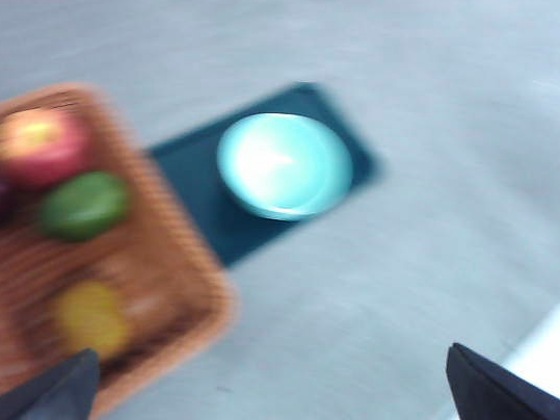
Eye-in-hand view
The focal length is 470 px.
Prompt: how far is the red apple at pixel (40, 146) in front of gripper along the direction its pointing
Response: roughly 31.3 cm

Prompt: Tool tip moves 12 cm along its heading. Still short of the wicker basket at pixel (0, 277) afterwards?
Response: yes

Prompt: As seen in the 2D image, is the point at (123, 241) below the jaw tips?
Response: no

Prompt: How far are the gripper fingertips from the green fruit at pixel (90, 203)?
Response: roughly 34.8 cm

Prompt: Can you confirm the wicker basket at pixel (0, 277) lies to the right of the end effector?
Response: no

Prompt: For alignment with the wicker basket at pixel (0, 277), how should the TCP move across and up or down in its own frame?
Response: 24.9 cm left and 10.5 cm down

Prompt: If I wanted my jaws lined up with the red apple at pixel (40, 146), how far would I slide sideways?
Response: 20.6 cm left

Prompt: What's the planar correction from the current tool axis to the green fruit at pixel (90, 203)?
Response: 16.5 cm left and 4.1 cm down

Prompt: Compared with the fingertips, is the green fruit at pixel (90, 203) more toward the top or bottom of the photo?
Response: top

